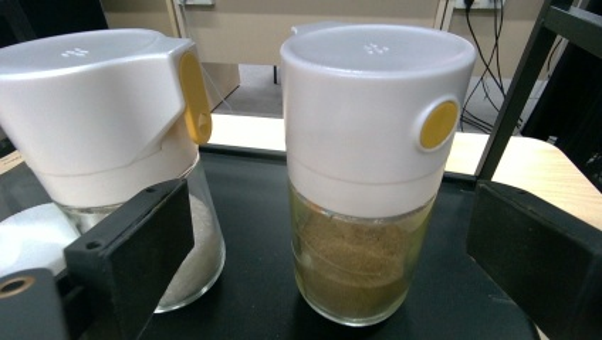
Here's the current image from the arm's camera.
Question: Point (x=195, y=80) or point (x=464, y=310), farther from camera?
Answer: Point (x=464, y=310).

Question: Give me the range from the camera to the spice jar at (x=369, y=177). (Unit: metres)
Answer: Approx. 0.093 m.

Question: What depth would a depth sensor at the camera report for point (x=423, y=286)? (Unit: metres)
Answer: Approx. 0.175 m.

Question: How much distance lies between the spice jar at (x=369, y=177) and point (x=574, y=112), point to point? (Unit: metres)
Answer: Approx. 1.289 m.

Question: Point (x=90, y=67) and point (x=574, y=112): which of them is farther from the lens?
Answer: Point (x=574, y=112).

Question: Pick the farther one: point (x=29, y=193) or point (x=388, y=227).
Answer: Point (x=29, y=193).

